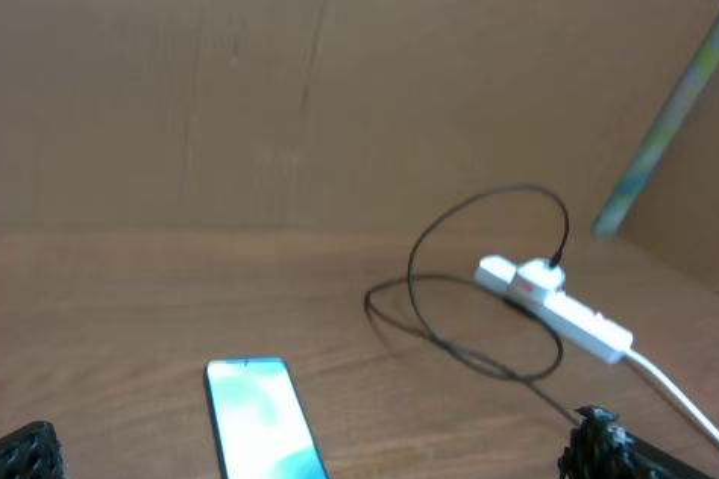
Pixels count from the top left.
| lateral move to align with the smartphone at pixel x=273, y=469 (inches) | left 0.7 |
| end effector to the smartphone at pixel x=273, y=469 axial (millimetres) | 191 |
